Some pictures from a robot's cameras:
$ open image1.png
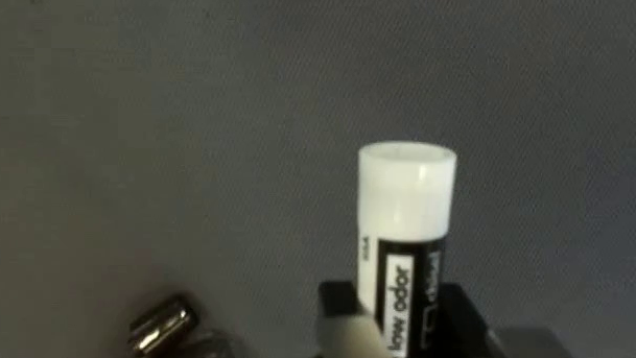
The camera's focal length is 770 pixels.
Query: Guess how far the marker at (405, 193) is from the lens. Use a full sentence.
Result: Looking through the camera, the marker at (405, 193) is about 14.3 cm away.
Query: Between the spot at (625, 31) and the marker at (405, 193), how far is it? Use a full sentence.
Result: The Euclidean distance from the marker at (405, 193) to the spot at (625, 31) measures 19.2 cm.
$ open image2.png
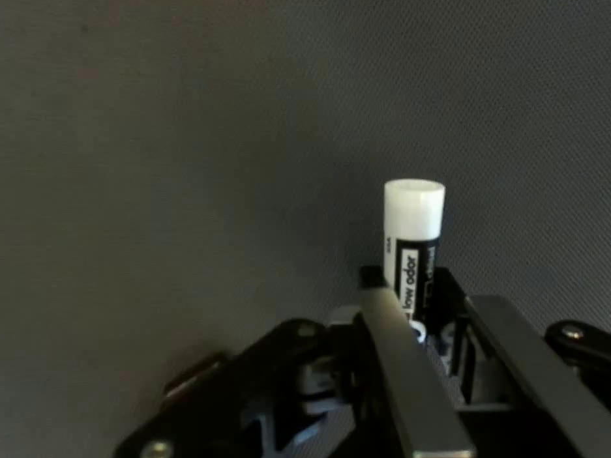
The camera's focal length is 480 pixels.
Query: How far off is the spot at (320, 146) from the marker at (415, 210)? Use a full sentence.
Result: The real-world distance between the marker at (415, 210) and the spot at (320, 146) is approximately 5.3 cm.
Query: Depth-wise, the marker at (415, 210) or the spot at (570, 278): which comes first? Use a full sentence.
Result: Comparing how far the marker at (415, 210) and the spot at (570, 278) are from the camera, the nearer is the marker at (415, 210).
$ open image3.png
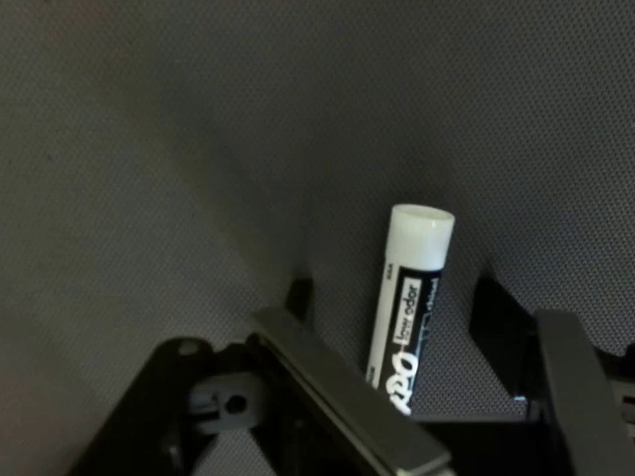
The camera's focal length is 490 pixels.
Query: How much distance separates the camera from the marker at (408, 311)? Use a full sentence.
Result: Looking through the camera, the marker at (408, 311) is about 14.8 cm away.
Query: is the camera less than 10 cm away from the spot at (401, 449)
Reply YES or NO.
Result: YES
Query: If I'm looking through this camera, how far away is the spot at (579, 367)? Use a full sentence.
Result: The image puts the spot at (579, 367) at a depth of 10.6 cm.
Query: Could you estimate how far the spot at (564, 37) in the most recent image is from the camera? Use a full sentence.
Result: The camera sees the spot at (564, 37) in the most recent image at a depth of 15.0 cm.
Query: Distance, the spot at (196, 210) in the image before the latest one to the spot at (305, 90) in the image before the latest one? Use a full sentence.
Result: A string stretched from the spot at (196, 210) in the image before the latest one to the spot at (305, 90) in the image before the latest one would measure 6.0 cm.
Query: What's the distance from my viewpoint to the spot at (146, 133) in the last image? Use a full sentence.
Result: In camera coordinates, the spot at (146, 133) in the last image has a depth of 14.7 cm.
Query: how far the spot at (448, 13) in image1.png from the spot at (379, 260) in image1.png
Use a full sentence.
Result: The spot at (448, 13) in image1.png and the spot at (379, 260) in image1.png are 16.6 cm apart.
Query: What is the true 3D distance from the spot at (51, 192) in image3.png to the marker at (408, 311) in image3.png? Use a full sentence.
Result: The distance from the spot at (51, 192) in image3.png to the marker at (408, 311) in image3.png is 11.6 cm.
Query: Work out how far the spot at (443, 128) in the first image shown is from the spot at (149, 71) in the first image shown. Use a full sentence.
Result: Between the spot at (443, 128) in the first image shown and the spot at (149, 71) in the first image shown, the distance is 11.4 cm.
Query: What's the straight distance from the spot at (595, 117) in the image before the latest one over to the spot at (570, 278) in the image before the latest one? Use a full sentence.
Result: A string stretched from the spot at (595, 117) in the image before the latest one to the spot at (570, 278) in the image before the latest one would measure 6.5 cm.
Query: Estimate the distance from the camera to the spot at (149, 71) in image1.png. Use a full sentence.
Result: The spot at (149, 71) in image1.png has a depth from the camera of 28.5 cm.
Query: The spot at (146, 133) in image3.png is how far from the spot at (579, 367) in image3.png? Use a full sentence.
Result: The distance from the spot at (579, 367) in image3.png to the spot at (146, 133) in image3.png is 13.0 cm.
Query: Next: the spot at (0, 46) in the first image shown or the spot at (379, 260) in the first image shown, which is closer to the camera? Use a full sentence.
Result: Of the spot at (0, 46) in the first image shown and the spot at (379, 260) in the first image shown, the camera is closer to the spot at (379, 260) in the first image shown.
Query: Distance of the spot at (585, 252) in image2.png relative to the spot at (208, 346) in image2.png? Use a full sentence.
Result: From the spot at (208, 346) in image2.png to the spot at (585, 252) in image2.png it is 15.6 cm.
